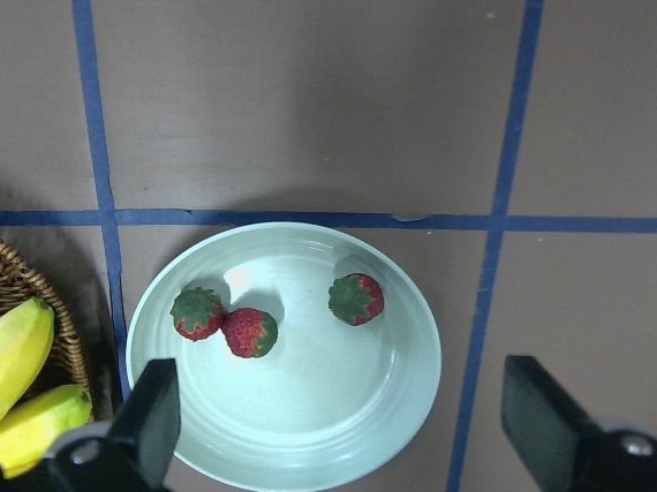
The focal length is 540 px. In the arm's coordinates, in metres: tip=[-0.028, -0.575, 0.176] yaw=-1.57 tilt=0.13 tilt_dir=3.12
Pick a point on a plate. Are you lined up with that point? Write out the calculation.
Plate: pixel (407, 405)
Going straight down, the gripper lands at: (326, 205)
Offset right in the picture ≈ 0.052 m
Offset up in the picture ≈ -0.134 m
Picture right, in the arm's axes = (cos(yaw), sin(yaw)) = (cos(-1.57), sin(-1.57)) = (0.001, -1.000)
Picture up, in the arm's axes = (-sin(yaw), cos(yaw)) = (1.000, 0.001)
Move = offset right × picture right + offset up × picture up = 0.052 × (0.001, -1.000) + (-0.134) × (1.000, 0.001) = (-0.134, -0.052) m
Goal = tip + move = (-0.028, -0.575) + (-0.134, -0.052) = (-0.162, -0.627) m
Length of the move = √((-0.134)² + (-0.052)²) = 0.144 m
Lined up (within 0.02 m)? 0.144 ≥ 0.02, so no
